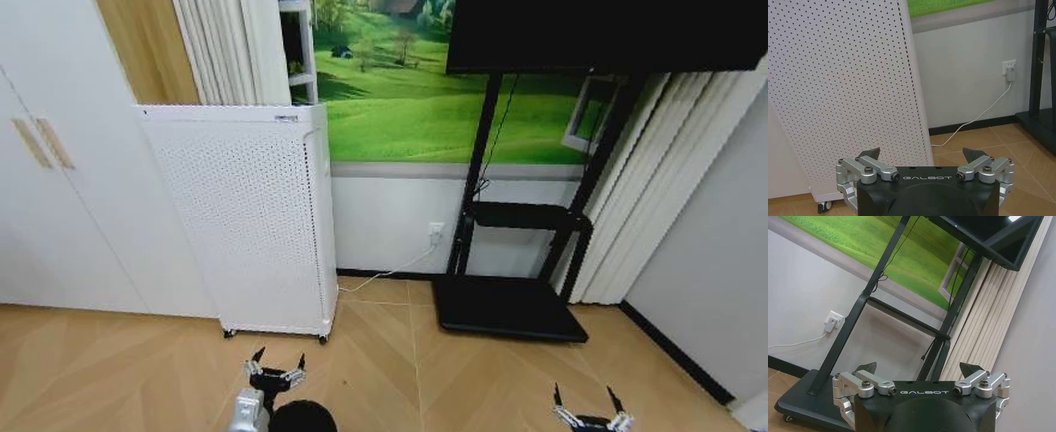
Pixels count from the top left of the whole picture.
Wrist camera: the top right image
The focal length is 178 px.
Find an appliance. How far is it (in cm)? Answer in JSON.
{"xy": [844, 90], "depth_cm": 59.9}
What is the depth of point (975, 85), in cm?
112.7
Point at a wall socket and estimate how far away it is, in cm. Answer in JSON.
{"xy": [1009, 64], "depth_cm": 106.8}
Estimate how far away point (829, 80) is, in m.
0.587
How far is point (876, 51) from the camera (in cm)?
55.5
